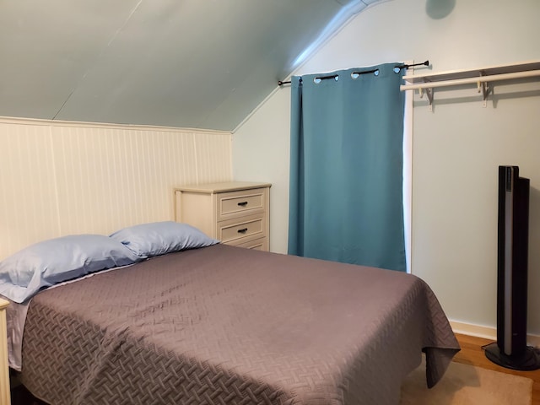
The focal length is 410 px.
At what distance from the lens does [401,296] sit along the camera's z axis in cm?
184

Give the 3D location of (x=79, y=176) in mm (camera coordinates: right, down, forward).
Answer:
(-1169, -158, 2537)

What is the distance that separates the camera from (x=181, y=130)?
321 cm

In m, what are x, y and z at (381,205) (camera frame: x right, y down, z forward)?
(0.80, 0.02, 2.96)

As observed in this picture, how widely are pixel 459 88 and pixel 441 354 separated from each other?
1706 mm

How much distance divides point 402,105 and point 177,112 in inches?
63.2

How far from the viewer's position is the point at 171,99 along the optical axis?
2.82 m

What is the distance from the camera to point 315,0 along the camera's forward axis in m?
2.72

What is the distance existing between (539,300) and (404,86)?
160 cm

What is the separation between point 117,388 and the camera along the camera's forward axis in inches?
57.2

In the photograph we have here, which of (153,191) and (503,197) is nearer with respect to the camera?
(503,197)

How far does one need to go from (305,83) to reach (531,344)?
2.38 meters

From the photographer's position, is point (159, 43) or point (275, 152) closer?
point (159, 43)

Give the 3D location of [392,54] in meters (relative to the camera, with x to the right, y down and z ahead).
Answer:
(0.88, -1.06, 2.95)

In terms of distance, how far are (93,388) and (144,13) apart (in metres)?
1.71

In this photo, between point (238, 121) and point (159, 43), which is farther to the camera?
point (238, 121)

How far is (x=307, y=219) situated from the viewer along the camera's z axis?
10.7ft

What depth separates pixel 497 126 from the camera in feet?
8.64

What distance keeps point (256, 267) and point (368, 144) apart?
1.31 meters

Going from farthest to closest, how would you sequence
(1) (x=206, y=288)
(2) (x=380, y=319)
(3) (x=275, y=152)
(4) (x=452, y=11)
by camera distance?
(3) (x=275, y=152) → (4) (x=452, y=11) → (1) (x=206, y=288) → (2) (x=380, y=319)

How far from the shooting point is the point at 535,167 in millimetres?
2551

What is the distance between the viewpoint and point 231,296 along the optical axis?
6.04ft

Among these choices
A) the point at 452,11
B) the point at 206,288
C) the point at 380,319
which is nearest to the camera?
the point at 380,319
